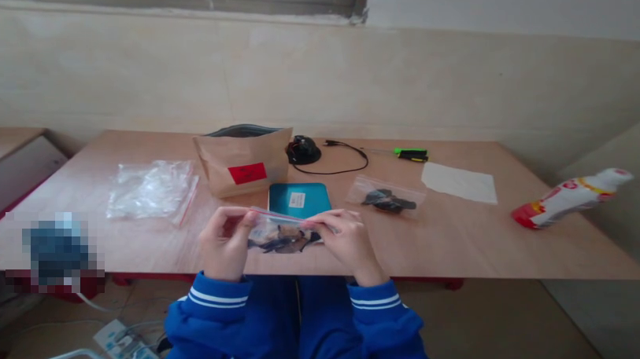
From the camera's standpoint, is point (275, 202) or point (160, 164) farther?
point (160, 164)

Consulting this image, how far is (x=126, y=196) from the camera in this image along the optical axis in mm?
503

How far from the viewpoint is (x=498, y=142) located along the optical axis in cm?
83.2

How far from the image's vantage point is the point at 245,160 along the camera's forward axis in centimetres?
44.4

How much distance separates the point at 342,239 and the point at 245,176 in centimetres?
25.6

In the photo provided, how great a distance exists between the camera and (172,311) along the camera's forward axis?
0.252m

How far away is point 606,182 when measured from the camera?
459 millimetres

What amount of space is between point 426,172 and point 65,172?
90.2 centimetres

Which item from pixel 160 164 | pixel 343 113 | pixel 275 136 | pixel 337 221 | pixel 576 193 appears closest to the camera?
pixel 337 221

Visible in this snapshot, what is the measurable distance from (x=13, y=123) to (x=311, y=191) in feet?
3.022

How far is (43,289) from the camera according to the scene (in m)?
0.403

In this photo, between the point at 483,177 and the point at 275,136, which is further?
the point at 483,177

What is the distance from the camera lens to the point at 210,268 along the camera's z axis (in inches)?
10.77

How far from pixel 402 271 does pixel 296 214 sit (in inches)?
9.16

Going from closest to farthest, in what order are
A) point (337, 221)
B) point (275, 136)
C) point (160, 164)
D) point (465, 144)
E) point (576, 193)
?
point (337, 221) < point (275, 136) < point (576, 193) < point (160, 164) < point (465, 144)

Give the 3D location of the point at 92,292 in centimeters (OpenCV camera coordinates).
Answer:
(-81.9, 54.1, 84.5)

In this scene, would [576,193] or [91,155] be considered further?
[91,155]

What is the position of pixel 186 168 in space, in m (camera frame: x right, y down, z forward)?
(-0.331, -0.037, 0.592)

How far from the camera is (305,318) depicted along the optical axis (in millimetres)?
484

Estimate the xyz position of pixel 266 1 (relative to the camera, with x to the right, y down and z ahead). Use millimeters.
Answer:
(-106, -464, 469)

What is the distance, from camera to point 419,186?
642 mm

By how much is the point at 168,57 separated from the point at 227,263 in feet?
1.991

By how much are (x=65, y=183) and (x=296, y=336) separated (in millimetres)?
662
